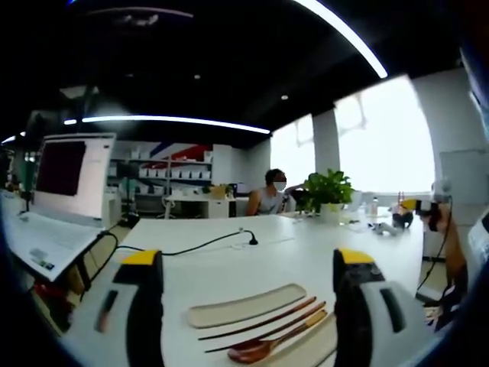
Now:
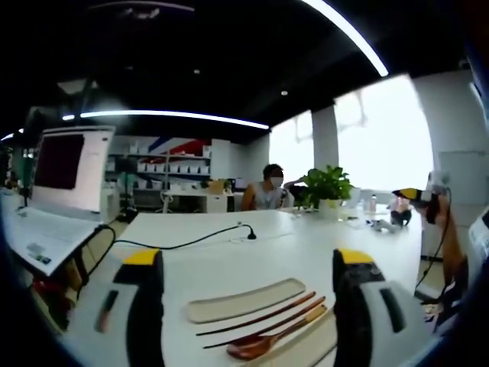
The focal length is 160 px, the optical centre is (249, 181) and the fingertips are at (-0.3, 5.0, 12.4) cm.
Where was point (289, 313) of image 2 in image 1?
[289, 318]
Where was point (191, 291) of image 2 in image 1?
[192, 296]
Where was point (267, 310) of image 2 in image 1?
[267, 315]
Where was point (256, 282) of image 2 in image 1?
[257, 287]
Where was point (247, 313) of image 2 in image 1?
[247, 319]
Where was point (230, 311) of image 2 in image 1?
[231, 316]
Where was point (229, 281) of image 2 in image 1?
[230, 287]
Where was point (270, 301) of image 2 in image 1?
[270, 307]
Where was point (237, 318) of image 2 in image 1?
[237, 323]
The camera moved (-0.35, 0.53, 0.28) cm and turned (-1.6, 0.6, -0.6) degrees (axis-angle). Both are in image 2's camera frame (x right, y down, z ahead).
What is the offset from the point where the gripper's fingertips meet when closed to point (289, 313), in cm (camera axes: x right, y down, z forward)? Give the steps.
In image 1: (289, 318)
Lens distortion: too large to triangulate
Depth by eye ≈ 19.9 cm
Right of the camera ≈ 6.9 cm
Down from the camera ≈ 22.8 cm
From the fingertips = (right, down, depth) - fingertips = (6.9, 22.8, 19.9) - (-0.3, 5.0, 12.4) = (7.2, 17.8, 7.5) cm
If I closed now, would that point be between the fingertips? no
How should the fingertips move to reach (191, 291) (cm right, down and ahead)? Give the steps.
In image 1: (192, 296)
Lens distortion: too large to triangulate
Depth by eye ≈ 25.3 cm
Right of the camera ≈ -11.7 cm
Down from the camera ≈ 22.4 cm
From the fingertips = (right, down, depth) - fingertips = (-11.7, 22.4, 25.3) - (-0.3, 5.0, 12.4) = (-11.4, 17.4, 12.9) cm
If I closed now, would that point be between the fingertips? no
